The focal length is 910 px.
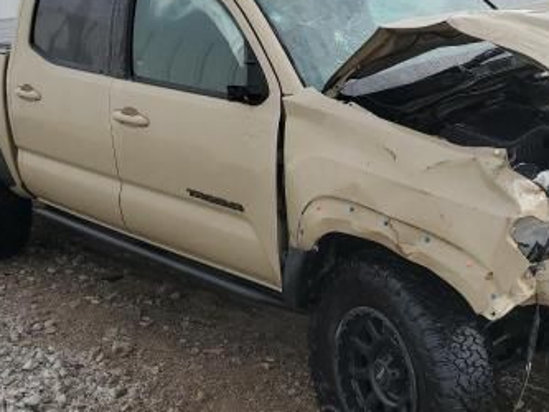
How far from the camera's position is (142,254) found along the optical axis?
178 inches

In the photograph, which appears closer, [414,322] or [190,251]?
[414,322]

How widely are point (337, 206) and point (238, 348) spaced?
148 cm

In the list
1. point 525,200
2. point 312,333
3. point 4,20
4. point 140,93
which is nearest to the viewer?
point 525,200

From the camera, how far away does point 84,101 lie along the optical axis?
4574 mm

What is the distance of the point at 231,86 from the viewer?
373 cm

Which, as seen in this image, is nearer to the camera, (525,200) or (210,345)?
(525,200)

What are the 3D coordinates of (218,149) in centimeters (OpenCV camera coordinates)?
(-23, -24, 383)

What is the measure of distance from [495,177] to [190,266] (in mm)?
1815

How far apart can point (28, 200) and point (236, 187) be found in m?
2.37

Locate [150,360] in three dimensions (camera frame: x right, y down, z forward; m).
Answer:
(-0.60, 0.75, 4.51)

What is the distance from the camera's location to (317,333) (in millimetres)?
3546

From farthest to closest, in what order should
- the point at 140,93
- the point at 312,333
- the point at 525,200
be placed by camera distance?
1. the point at 140,93
2. the point at 312,333
3. the point at 525,200

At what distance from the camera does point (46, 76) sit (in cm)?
485

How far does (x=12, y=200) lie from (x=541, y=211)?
3.73 m

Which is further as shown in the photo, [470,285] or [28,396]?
[28,396]

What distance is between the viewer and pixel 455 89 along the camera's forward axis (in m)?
3.52

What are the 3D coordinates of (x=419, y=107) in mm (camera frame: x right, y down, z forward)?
(549, -372, 3410)

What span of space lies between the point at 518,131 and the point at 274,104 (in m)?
0.96

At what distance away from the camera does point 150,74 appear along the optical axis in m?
4.25

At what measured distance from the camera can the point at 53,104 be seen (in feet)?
15.7

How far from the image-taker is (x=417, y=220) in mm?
3046

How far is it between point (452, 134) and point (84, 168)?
2199 millimetres
